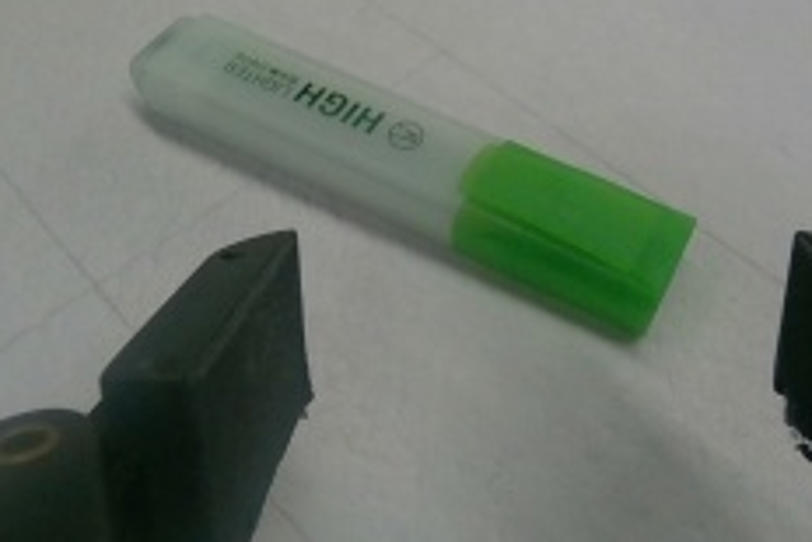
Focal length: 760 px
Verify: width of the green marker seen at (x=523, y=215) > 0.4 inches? Yes.
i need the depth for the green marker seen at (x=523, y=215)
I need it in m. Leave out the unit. 0.138
